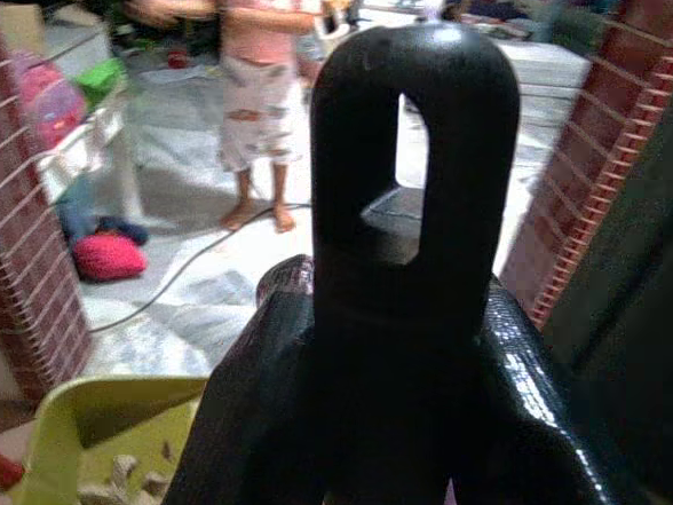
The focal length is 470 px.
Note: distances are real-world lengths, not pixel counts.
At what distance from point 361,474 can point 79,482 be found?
631mm

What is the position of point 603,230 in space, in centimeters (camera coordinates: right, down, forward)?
(39.9, -3.2, 70.1)

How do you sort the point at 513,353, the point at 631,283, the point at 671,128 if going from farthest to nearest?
the point at 631,283 > the point at 671,128 > the point at 513,353

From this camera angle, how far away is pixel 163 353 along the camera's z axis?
1072mm

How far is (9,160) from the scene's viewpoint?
0.70 m

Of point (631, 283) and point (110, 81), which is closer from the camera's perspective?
point (631, 283)

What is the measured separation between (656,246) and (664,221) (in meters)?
0.04

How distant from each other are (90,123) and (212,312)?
0.52 m

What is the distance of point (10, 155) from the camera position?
0.71m

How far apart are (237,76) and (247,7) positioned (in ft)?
0.55

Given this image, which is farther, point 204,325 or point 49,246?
point 204,325

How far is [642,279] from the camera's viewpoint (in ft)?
2.39

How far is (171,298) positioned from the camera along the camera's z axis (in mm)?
1210

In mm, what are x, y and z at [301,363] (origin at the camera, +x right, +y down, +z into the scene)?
(-5, 15, 63)

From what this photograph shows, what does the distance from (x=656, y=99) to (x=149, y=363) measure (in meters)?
1.04

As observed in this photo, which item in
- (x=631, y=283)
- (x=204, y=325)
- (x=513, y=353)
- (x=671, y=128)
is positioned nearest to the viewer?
(x=513, y=353)

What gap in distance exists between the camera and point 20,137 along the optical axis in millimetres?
731

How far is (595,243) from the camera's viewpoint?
71.6 centimetres

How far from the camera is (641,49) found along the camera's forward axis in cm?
62.6

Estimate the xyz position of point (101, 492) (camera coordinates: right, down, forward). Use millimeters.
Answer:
(-276, 282, 550)

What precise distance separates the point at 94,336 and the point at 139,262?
0.748ft

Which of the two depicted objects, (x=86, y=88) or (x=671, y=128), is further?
(x=86, y=88)

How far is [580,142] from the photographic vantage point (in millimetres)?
745
